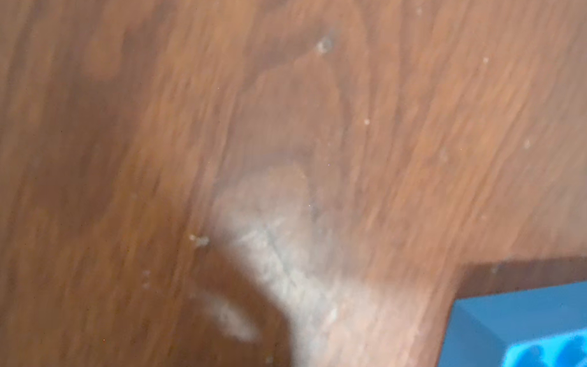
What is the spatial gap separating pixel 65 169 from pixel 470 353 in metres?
0.103

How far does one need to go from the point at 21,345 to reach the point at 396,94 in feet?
0.268

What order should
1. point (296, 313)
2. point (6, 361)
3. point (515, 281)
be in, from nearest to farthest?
1. point (6, 361)
2. point (296, 313)
3. point (515, 281)

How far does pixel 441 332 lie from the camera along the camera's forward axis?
12.1 centimetres

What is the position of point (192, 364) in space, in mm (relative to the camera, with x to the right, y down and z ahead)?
(-21, 35, 92)

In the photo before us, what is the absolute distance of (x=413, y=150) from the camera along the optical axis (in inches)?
3.75

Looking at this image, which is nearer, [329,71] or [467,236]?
[329,71]

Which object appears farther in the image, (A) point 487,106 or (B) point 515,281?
(B) point 515,281

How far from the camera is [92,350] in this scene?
0.082m

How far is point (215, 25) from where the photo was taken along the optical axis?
7.0 centimetres

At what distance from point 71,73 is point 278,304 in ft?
0.194

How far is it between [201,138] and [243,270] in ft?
0.092

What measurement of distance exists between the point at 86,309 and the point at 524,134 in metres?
0.105

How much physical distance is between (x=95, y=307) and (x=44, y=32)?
4.5 cm

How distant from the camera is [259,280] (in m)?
0.091

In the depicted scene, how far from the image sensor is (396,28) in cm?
8.3

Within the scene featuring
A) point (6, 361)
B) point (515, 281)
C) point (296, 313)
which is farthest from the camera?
point (515, 281)

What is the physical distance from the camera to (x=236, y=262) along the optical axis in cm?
8.7

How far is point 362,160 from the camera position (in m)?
0.091

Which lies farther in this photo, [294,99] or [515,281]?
[515,281]

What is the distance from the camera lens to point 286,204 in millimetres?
87

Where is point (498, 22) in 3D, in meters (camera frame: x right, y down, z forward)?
(0.046, -0.034, 0.092)

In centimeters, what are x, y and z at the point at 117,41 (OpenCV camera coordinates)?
(-2.7, -2.1, 6.5)
